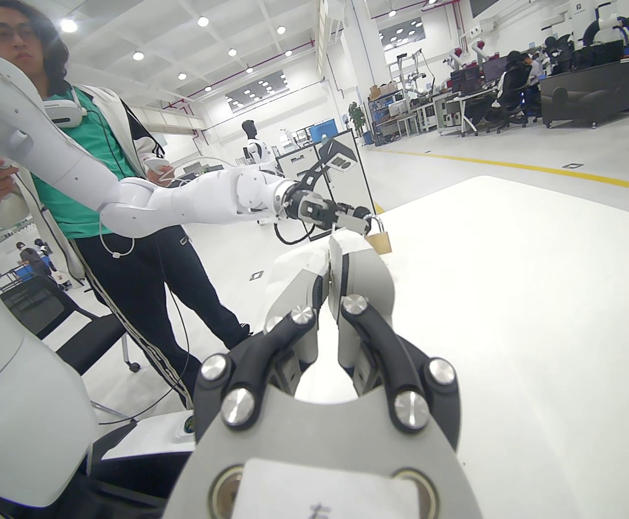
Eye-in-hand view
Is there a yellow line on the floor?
Yes, there is.
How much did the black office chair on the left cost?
The photo doesn't show what the chair cost, so I can't tell.
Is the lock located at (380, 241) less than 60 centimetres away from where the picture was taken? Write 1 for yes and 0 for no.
1
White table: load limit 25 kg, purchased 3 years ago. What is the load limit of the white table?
The white table's load limit is 25 kg.
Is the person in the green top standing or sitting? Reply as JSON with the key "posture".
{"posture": "standing"}
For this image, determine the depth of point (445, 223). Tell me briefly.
Estimated at 46.4 centimetres.
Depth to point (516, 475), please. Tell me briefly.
Roughly 13.6 centimetres from the viewpoint.
